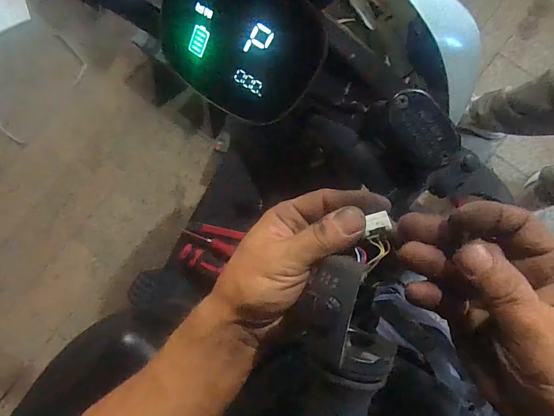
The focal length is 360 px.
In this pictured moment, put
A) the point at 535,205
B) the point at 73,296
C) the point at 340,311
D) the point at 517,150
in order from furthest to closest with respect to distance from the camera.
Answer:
the point at 73,296 > the point at 517,150 > the point at 535,205 > the point at 340,311

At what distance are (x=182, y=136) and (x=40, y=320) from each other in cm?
85.6

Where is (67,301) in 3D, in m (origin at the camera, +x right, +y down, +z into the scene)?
(-0.767, 0.342, 1.308)

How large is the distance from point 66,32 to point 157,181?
0.77 m

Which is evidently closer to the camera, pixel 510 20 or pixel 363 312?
pixel 363 312

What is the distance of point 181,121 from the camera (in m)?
1.33

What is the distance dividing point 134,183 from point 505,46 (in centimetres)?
136.0

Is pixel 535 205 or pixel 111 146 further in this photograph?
pixel 111 146

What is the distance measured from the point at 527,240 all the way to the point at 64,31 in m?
1.77

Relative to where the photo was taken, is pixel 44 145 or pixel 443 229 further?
pixel 44 145

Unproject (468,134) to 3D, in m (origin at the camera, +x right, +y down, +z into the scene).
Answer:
(0.591, -0.225, 1.099)

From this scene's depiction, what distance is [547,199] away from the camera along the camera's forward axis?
1.00 meters

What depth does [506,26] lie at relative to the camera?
3.848 feet

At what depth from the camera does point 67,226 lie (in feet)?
4.41

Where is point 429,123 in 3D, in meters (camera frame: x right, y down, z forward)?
(0.091, -0.050, 0.212)

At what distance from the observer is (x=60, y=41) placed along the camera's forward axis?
58.03 inches

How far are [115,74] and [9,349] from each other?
1.11 m

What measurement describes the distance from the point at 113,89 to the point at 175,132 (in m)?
0.35

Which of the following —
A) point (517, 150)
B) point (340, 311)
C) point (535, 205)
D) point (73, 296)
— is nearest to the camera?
point (340, 311)

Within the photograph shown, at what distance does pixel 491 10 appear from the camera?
119.8 cm

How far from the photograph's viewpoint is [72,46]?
1.45m

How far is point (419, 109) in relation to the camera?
0.21 metres

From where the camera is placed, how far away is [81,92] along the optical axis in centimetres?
143.8
